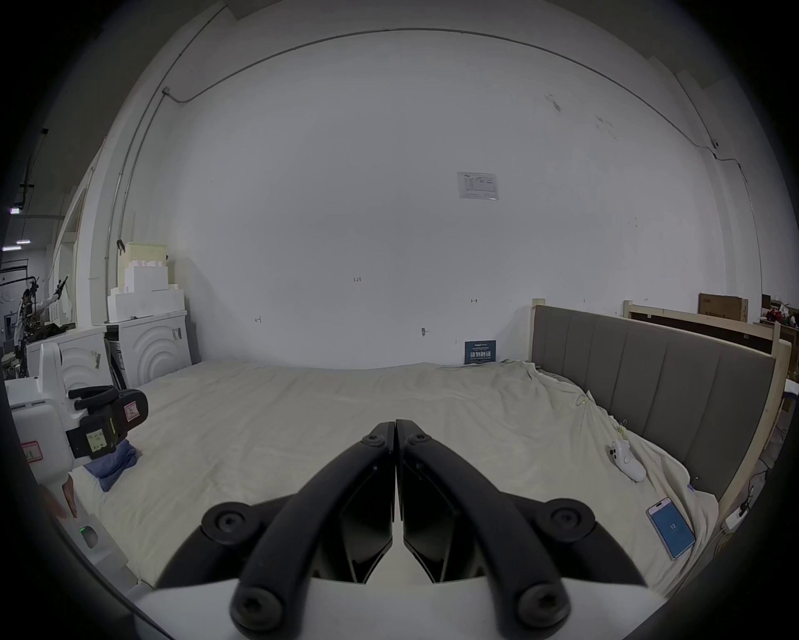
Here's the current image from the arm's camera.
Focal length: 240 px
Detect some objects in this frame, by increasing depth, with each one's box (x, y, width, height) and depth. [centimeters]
white paper sign: [457, 172, 41, 28], 109.5 cm
dark blue box: [464, 340, 32, 24], 120.8 cm

